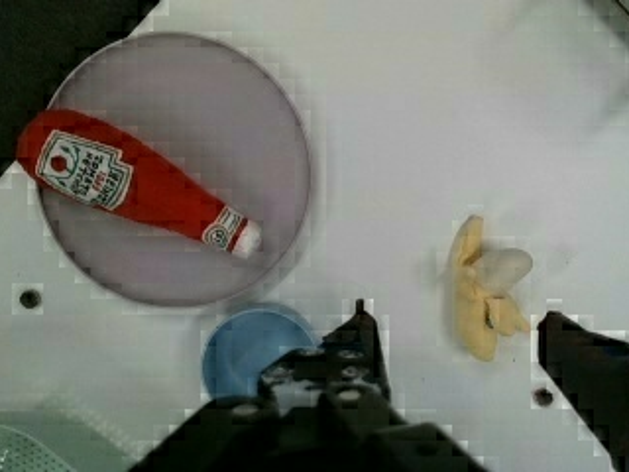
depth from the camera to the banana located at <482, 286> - 21.8in.
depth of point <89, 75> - 21.8in.
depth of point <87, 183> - 19.7in.
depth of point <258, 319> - 21.9in.
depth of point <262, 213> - 21.9in.
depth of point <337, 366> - 5.1in.
